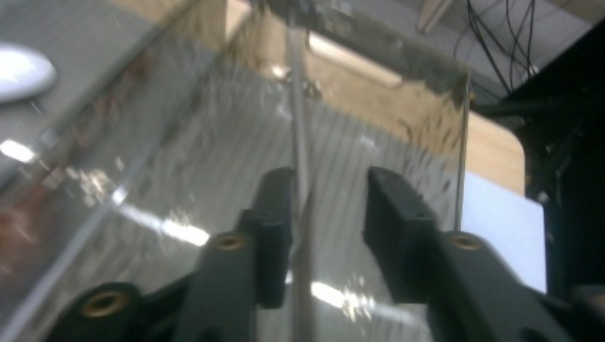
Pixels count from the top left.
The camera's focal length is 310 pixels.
Does the surface at column 60, row 70 lie beyond 51 cm of the camera? Answer yes or no. -> no
Does the surface at column 291, row 90 lie beyond 60 cm of the camera? Answer yes or no. -> no
Does the slim metal utensil located at column 298, row 143 lie beyond 10 cm of the camera? Answer yes or no. -> yes
Does the surface at column 30, row 194 lie beyond 20 cm of the camera? Answer yes or no. -> no
Does the surface at column 463, row 137 lie beyond 8 cm of the camera? Answer yes or no. -> yes
